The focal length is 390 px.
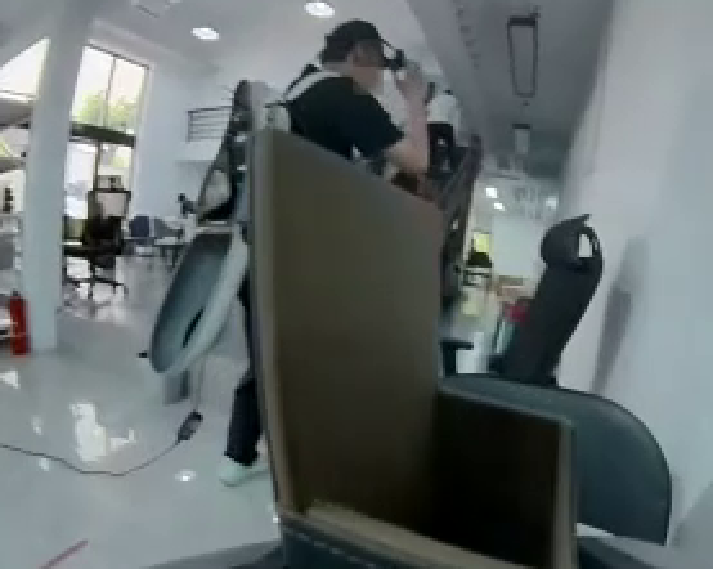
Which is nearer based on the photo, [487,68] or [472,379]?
[472,379]

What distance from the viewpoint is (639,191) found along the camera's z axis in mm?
980

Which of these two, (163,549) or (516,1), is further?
(516,1)

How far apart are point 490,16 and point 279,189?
338.8cm

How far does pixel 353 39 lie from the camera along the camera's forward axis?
1.219 m

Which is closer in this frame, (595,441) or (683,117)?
(595,441)

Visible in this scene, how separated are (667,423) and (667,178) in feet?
1.961

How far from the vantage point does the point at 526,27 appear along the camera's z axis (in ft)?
7.148

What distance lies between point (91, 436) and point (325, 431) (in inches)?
82.76

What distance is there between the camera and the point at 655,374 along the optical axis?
0.627m

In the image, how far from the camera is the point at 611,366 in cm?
93.7

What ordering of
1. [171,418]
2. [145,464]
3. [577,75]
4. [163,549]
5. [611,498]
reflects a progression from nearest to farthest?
[611,498]
[163,549]
[145,464]
[171,418]
[577,75]

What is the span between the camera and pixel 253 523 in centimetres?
117.0

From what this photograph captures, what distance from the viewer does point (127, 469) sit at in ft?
4.682

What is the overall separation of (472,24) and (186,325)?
3.047 m

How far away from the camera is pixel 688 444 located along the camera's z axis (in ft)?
1.399

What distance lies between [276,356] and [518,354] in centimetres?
123.3

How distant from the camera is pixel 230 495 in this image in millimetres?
1313

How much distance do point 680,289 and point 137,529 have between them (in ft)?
5.576

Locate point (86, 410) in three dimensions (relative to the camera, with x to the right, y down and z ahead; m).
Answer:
(-1.465, 0.605, 1.870)

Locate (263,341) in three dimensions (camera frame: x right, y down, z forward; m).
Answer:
(-0.019, 0.011, 0.080)

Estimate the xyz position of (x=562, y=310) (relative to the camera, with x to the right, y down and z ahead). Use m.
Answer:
(0.559, 0.058, 0.963)

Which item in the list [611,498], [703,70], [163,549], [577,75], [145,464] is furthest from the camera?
[577,75]
